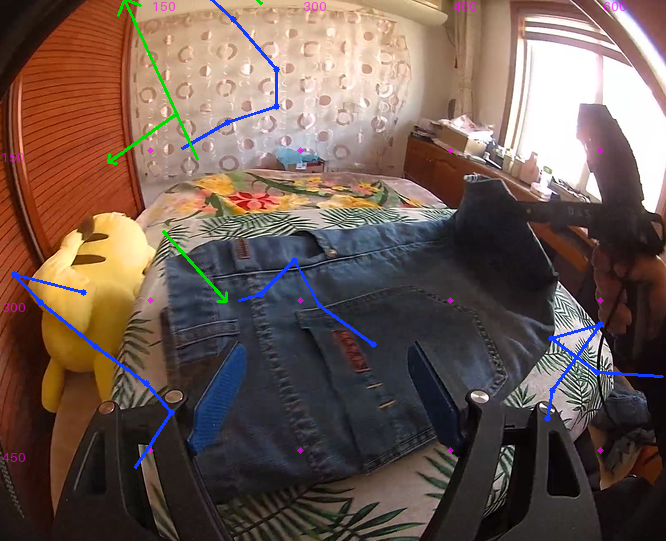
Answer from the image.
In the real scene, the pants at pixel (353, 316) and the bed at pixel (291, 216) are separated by 0.242 m, point to point.
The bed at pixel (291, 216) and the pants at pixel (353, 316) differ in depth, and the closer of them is the pants.
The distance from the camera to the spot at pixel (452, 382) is 0.076 m.
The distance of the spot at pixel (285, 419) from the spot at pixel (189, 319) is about 0.111 m.
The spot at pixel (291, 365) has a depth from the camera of 0.174 m.
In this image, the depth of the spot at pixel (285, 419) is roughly 0.138 m.
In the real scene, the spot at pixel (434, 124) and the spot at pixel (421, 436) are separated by 2.164 m, point to point.
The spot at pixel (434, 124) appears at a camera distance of 1.707 m.
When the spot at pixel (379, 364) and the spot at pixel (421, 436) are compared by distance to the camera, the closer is the spot at pixel (421, 436).
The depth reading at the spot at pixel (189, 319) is 0.183 m.
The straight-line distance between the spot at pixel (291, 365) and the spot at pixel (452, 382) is 0.125 m.
